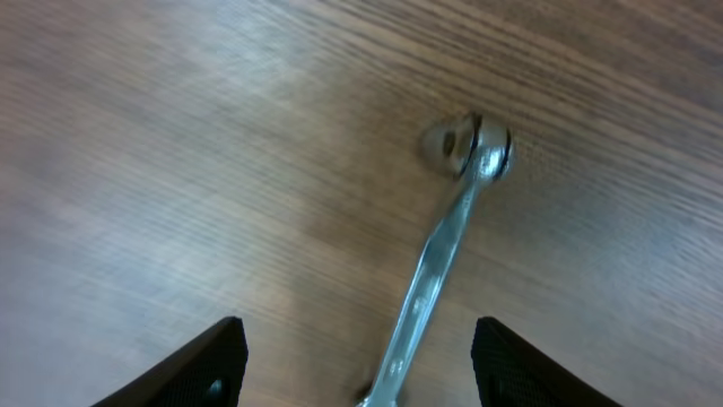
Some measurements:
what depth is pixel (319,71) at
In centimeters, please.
11.3 centimeters, roughly.
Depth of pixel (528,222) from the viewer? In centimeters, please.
Close to 12.7 centimeters.
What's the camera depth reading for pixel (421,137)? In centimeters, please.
Pixel (421,137) sits about 11.8 centimeters away.
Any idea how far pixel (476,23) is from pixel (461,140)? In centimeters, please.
~3.5 centimeters
